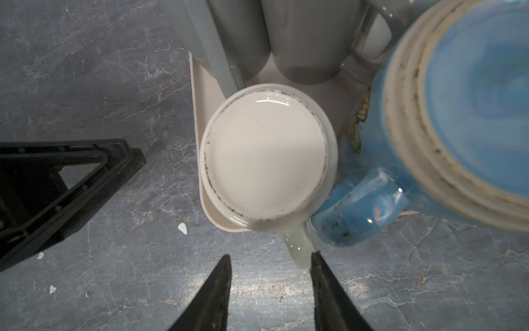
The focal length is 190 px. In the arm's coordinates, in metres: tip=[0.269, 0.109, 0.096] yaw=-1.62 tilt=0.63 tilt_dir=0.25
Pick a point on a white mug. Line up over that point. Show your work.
White mug: at (264, 156)
Going straight down, the gripper lands at: (287, 227)
Offset right in the image ≈ -0.004 m
Offset up in the image ≈ 0.053 m
Image right, in the arm's axes = (cos(yaw), sin(yaw)) = (cos(-1.62), sin(-1.62)) = (-0.049, -0.999)
Image up, in the arm's axes = (-sin(yaw), cos(yaw)) = (0.999, -0.049)
Move = offset right · image right + offset up · image up = -0.004 · (-0.049, -0.999) + 0.053 · (0.999, -0.049) = (0.053, 0.001) m
New position = tip + move = (0.269, 0.109) + (0.053, 0.001) = (0.322, 0.110) m
Length of the move = √(0.053² + 0.001²) = 0.053 m
Lined up before moving (within 0.02 m)? 0.053 ≥ 0.02, so no
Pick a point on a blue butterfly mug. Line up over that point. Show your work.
Blue butterfly mug: at (458, 114)
Going straight down, the gripper lands at: (287, 227)
Offset right in the image ≈ 0.069 m
Offset up in the image ≈ 0.058 m
Image right, in the arm's axes = (cos(yaw), sin(yaw)) = (cos(-1.62), sin(-1.62)) = (-0.049, -0.999)
Image up, in the arm's axes = (-sin(yaw), cos(yaw)) = (0.999, -0.049)
Move = offset right · image right + offset up · image up = 0.069 · (-0.049, -0.999) + 0.058 · (0.999, -0.049) = (0.055, -0.072) m
New position = tip + move = (0.269, 0.109) + (0.055, -0.072) = (0.324, 0.037) m
Length of the move = √(0.055² + (-0.072)²) = 0.091 m
Lined up before moving (within 0.02 m)? 0.091 ≥ 0.02, so no
